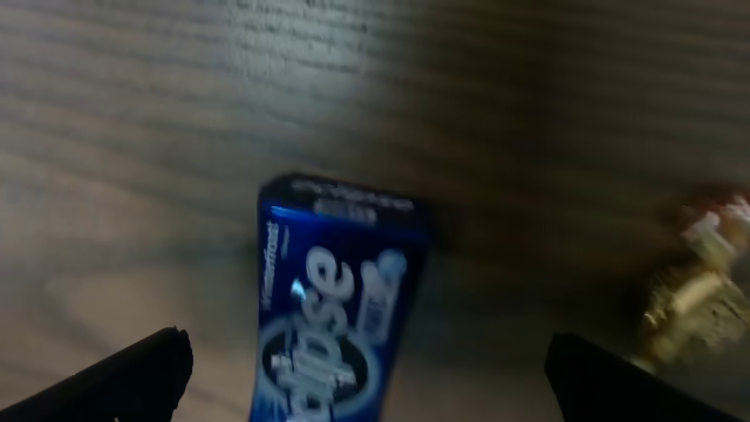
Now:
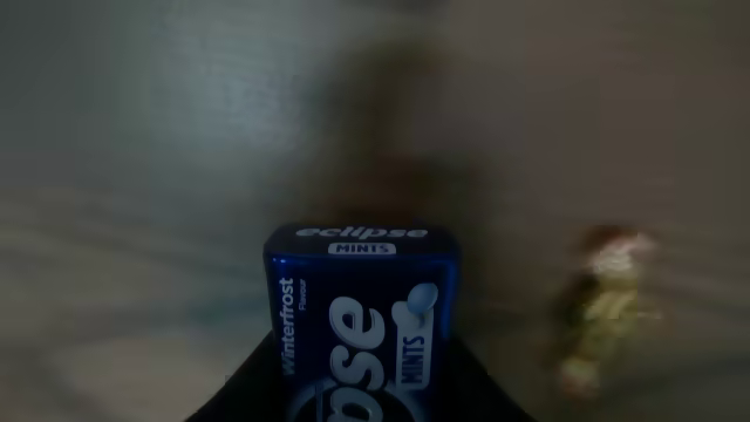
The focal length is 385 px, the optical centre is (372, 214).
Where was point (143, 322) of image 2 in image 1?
[132, 260]
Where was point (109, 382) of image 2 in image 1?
[107, 316]
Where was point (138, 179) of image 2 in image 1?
[114, 105]
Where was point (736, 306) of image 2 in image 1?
out of view
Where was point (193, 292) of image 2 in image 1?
[178, 233]
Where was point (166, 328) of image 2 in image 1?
[155, 269]
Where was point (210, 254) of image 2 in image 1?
[192, 193]
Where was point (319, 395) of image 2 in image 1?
on the gripper
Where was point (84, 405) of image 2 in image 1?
[87, 335]
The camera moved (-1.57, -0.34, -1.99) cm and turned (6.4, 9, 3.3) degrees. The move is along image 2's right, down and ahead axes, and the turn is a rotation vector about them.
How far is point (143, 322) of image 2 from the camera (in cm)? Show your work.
Same point in image 1: (132, 260)
Lens distortion: small
Without the rotation = (132, 260) rotated by (-6.4, -9, -3.3) degrees = (36, 331)
Shift in x = 36 - 143 = -107 px
Pixels from centre = 36 - 372 = -336 px
Depth = (focal length · move right - pixels from centre · move ahead) / shift = (385 · (-1.57) - (-336) · (-1.99)) / (-107) = (-604.45 - 668.64) / (-107) = -1273.09 / (-107) = 11.9 cm
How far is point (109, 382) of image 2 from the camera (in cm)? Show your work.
Same point in image 1: (107, 316)
Lens distortion: small
Without the rotation = (107, 316) rotated by (-6.4, -9, -3.3) degrees = (1, 402)
Shift in x = 1 - 109 = -108 px
Pixels from centre = 1 - 372 = -371 px
Depth = (focal length · move right - pixels from centre · move ahead) / shift = (385 · (-1.57) - (-371) · (-1.99)) / (-108) = (-604.45 - 738.29) / (-108) = -1342.74 / (-108) = 12.4 cm
